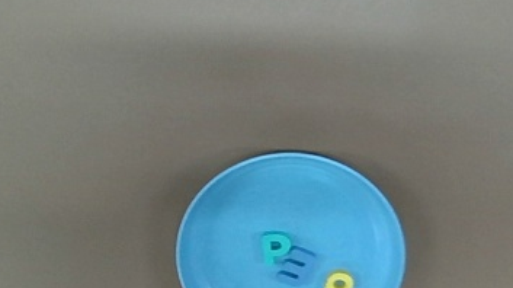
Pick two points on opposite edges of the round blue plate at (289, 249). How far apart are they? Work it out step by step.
Physical size ≈ 19.8 cm
Opposite edges: (176, 254), (404, 254)
Apparent size = 404 - 176 = 228 px
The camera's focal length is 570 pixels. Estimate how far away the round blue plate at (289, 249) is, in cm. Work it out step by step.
Distance from the camera = focal length · physical size / apparent size = 570 · 19.8 / 228 = 49.5 cm
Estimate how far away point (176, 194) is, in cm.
49.5
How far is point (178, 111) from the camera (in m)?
0.47
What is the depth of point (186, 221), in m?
0.48
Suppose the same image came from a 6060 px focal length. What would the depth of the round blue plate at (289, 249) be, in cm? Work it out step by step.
Distance from the camera = focal length · physical size / apparent size = 6060 · 19.8 / 228 = 526.3 cm
